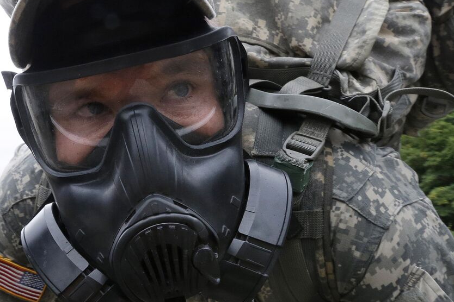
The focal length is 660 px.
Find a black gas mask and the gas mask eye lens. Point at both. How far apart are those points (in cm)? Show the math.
Black gas mask: pixel (148, 181), depth ≈ 54.3 cm
Gas mask eye lens: pixel (122, 87), depth ≈ 59.3 cm
Gap in the image plane ≈ 8.7 cm
Depth gap = 59.3 − 54.3 = 5.0 cm
Straight-line distance = √(gap in the image plane² + depth gap²) = √(8.7² + 5.0²) = 10.0 cm
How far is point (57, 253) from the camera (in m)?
0.580
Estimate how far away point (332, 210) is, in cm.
58.4
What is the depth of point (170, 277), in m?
0.529
